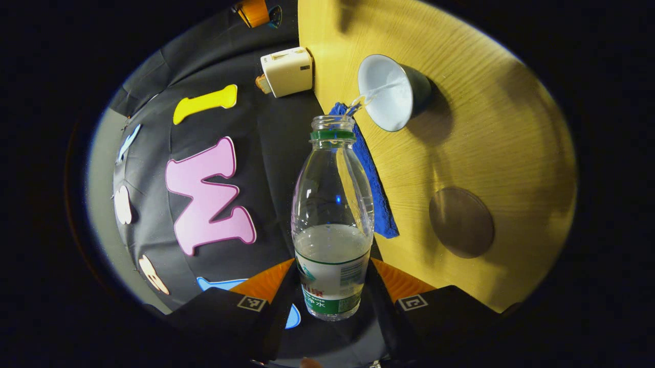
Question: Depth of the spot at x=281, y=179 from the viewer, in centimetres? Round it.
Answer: 46

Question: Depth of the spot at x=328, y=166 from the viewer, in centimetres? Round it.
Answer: 9

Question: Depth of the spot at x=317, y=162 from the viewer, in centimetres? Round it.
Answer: 10

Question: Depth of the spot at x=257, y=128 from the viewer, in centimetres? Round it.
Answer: 47

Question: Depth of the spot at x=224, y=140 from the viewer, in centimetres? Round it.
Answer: 42

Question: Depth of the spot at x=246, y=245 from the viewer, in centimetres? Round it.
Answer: 39

